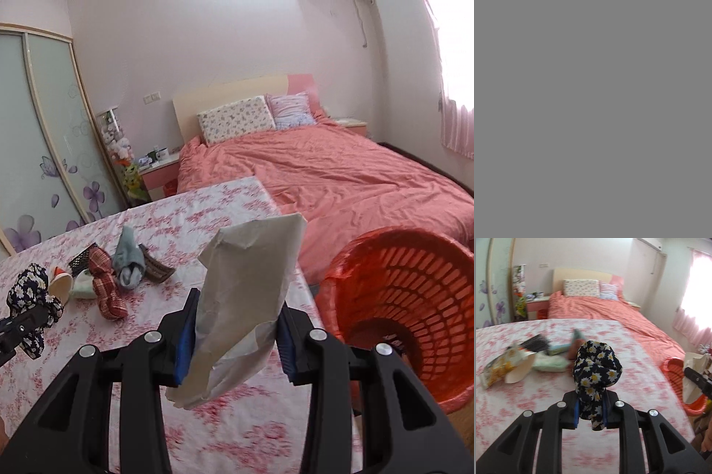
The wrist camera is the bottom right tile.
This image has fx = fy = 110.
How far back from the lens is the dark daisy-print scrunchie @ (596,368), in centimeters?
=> 9.2 centimeters.
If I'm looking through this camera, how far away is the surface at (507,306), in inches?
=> 56.4 inches.
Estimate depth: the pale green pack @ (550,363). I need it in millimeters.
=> 250 millimeters.
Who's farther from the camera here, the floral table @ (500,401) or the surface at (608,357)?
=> The floral table @ (500,401).
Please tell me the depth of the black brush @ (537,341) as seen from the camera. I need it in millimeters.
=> 292 millimeters.
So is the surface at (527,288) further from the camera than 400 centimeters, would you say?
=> No.
